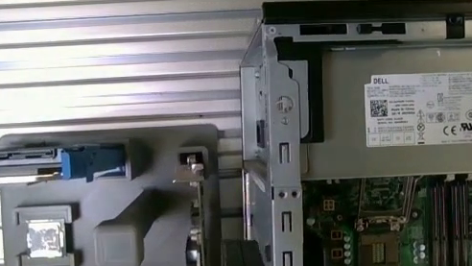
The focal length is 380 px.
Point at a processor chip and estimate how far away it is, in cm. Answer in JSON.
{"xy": [45, 233], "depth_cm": 36.0}
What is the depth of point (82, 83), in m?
0.38
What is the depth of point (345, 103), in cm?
22.4
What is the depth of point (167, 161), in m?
0.37
